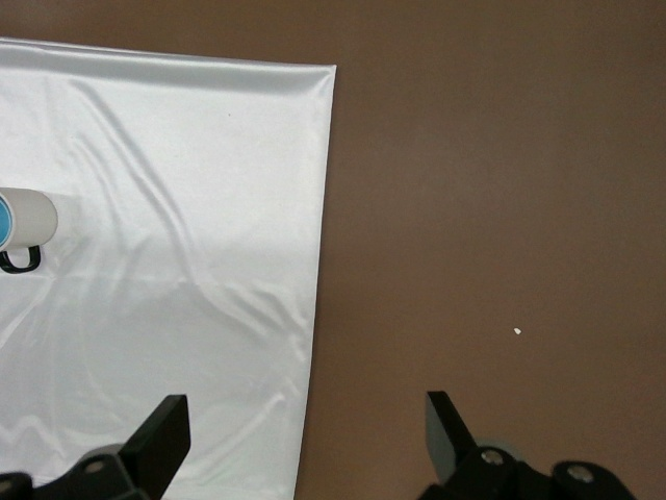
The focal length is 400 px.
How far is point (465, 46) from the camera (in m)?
0.56
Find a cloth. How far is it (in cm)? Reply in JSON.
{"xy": [179, 166], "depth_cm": 59.7}
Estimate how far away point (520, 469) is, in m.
0.10
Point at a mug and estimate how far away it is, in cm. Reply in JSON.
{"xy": [28, 216], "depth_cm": 56.8}
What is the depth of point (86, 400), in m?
0.65
